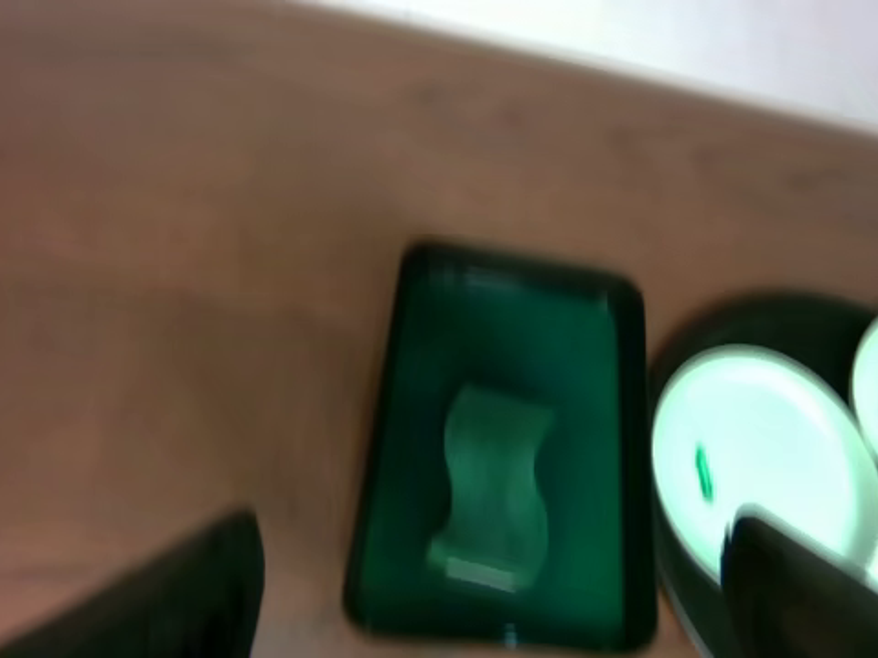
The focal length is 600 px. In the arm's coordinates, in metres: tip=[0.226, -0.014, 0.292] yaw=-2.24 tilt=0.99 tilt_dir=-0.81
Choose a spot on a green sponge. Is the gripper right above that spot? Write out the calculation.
Green sponge: at (487, 549)
Spot straight below the gripper: (382, 630)
Gap right in the image: about 0.056 m
Gap up in the image: about 0.045 m
Image right, in the arm's axes = (cos(yaw), sin(yaw)) = (cos(-2.24), sin(-2.24)) = (-0.620, -0.784)
Image up, in the arm's axes = (-sin(yaw), cos(yaw)) = (0.784, -0.620)
Move = gap right * image right + gap up * image up = 0.056 * (-0.620, -0.784) + 0.045 * (0.784, -0.620) = (0.001, -0.072) m
New position = tip + move = (0.226, -0.014) + (0.001, -0.072) = (0.227, -0.086) m
Length of the move = sqrt(0.001^2 + (-0.072)^2) = 0.072 m
Lined up (within 0.02 m)? 0.072 >= 0.02, so no
